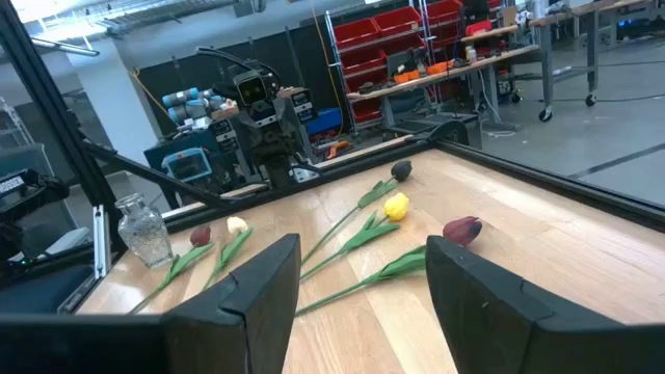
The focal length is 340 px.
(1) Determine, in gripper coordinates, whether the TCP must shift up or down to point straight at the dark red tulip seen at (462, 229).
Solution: Down
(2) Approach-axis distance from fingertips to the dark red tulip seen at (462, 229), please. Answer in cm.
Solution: Around 25.5cm
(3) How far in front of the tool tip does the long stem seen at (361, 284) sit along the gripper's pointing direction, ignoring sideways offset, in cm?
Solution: Around 23.2cm
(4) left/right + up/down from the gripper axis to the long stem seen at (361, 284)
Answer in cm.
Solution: 2.0cm right; 18.6cm down
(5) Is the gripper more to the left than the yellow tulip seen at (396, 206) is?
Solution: Yes
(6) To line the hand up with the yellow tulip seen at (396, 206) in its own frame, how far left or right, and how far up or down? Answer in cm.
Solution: 8.2cm right; 14.6cm down
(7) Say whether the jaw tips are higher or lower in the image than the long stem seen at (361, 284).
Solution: Higher
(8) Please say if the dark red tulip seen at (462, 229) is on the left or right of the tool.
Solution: Right
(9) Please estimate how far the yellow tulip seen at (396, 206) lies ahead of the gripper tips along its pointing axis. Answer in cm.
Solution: Around 36.8cm
